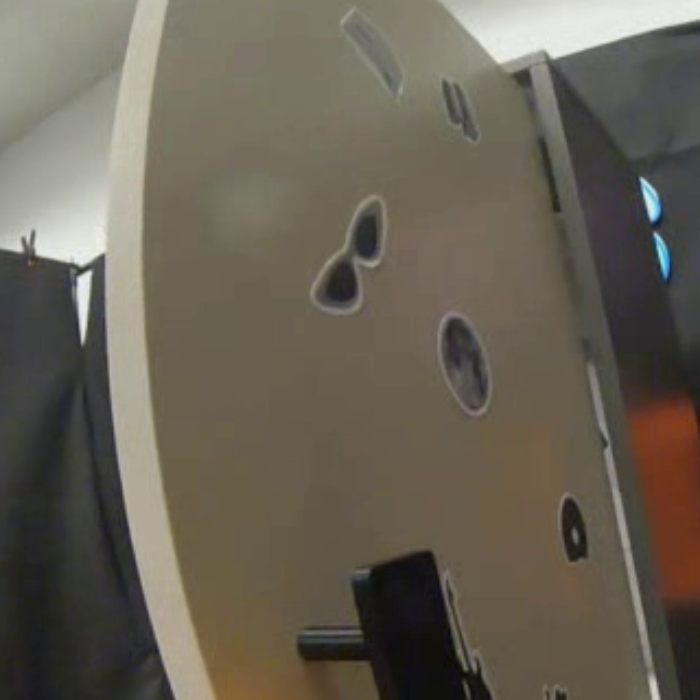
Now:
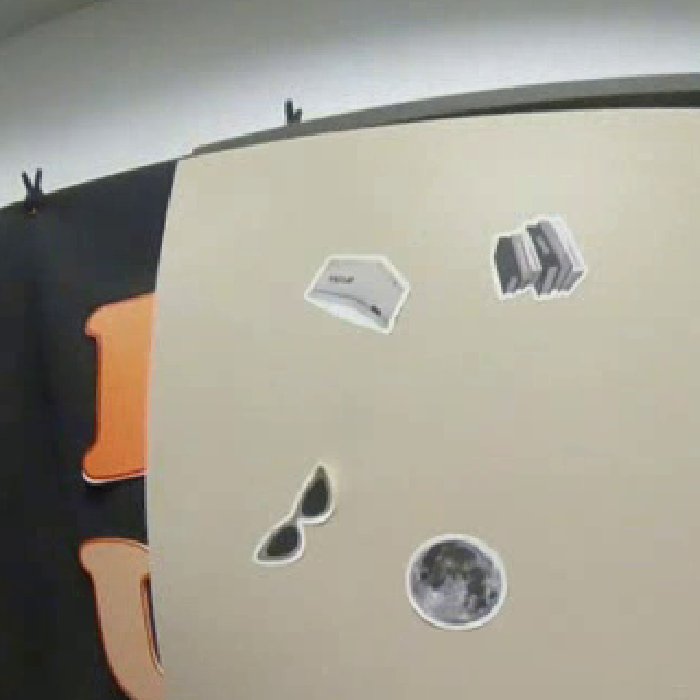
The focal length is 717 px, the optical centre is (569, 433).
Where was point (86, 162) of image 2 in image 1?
hidden
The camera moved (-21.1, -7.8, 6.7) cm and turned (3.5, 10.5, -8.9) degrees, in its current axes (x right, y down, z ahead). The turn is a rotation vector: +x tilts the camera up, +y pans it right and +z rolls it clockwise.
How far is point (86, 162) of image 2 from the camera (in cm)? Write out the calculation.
Same point in image 1: hidden, so can't triangulate
Estimated depth ≈ 123.3 cm
